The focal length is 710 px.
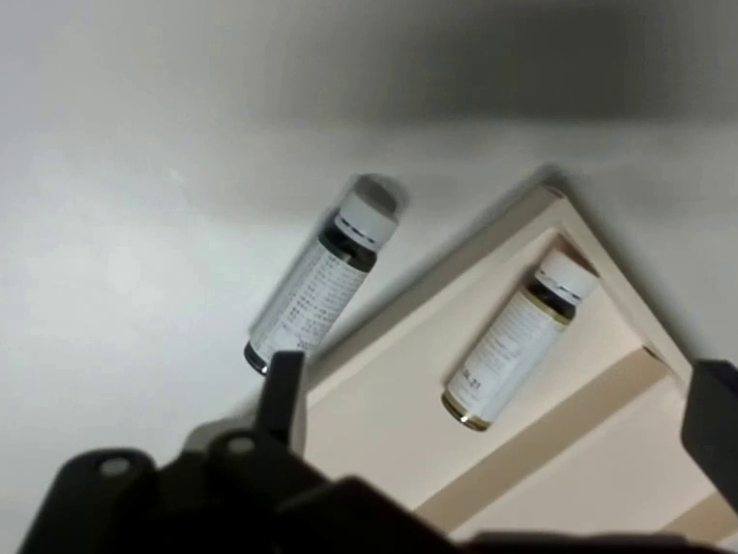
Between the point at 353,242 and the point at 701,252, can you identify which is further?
the point at 701,252

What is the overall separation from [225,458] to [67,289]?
0.196m

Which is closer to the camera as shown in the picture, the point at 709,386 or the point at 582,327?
the point at 709,386

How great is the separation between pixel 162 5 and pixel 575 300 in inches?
7.27

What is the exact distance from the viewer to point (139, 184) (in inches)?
10.57

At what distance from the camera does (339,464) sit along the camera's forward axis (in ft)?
1.012

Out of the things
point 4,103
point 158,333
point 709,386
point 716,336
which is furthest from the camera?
point 716,336

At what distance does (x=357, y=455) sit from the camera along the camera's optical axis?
0.308 metres

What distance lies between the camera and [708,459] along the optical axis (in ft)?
0.486

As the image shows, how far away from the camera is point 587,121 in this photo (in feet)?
0.900

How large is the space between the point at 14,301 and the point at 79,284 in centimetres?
2.7

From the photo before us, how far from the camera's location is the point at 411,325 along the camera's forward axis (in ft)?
0.893

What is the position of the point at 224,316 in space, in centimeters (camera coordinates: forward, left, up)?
(28.8, 5.8, -1.6)

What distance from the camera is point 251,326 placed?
0.951 ft

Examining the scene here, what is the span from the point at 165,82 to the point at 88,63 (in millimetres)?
27

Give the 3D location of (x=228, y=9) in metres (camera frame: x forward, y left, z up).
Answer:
(0.252, 0.049, 0.094)

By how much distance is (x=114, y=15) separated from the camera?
250 millimetres

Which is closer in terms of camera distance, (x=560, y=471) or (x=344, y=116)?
(x=344, y=116)

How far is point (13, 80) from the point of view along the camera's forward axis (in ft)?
0.833

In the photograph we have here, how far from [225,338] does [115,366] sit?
0.153 ft

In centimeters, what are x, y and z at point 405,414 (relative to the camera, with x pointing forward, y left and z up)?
(30.4, -1.6, -5.9)

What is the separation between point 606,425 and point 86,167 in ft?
0.746

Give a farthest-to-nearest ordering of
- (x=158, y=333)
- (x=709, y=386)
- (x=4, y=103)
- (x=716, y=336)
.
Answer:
1. (x=716, y=336)
2. (x=158, y=333)
3. (x=4, y=103)
4. (x=709, y=386)
